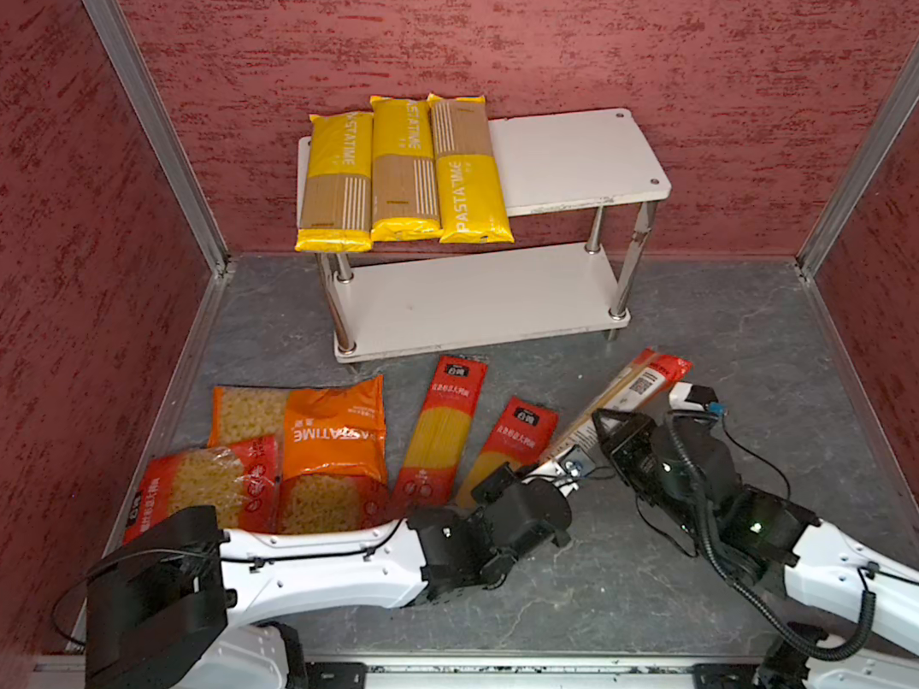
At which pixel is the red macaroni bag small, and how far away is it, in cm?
(238, 480), 86.5 cm
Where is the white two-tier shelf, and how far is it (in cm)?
(598, 160), 87.1 cm
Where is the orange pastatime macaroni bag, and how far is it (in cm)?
(338, 422), 93.1 cm
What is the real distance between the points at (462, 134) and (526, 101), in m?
0.188
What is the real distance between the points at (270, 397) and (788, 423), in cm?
83.2
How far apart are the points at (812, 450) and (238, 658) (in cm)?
85.8
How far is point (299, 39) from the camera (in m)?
0.920
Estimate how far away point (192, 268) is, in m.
1.191
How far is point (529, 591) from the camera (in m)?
0.840
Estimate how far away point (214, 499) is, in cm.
85.4
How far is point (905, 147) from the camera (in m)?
1.001
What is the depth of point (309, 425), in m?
0.922
